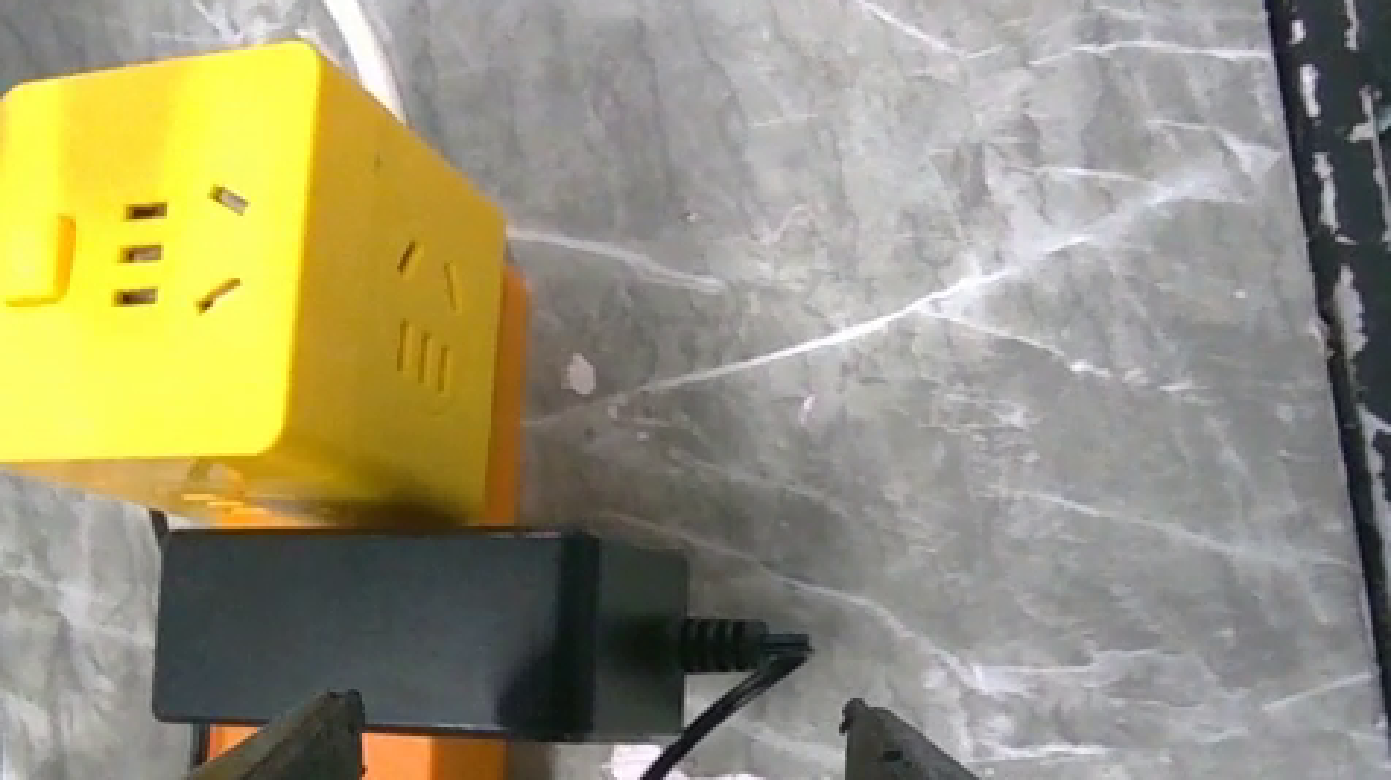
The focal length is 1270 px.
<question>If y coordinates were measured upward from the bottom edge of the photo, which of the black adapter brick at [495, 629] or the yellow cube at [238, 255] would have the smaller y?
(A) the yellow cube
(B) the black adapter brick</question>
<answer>(B) the black adapter brick</answer>
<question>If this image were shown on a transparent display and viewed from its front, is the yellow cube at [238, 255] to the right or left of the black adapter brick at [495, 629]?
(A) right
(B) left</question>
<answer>(B) left</answer>
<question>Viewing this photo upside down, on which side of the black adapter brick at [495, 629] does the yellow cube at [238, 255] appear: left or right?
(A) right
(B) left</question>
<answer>(A) right</answer>
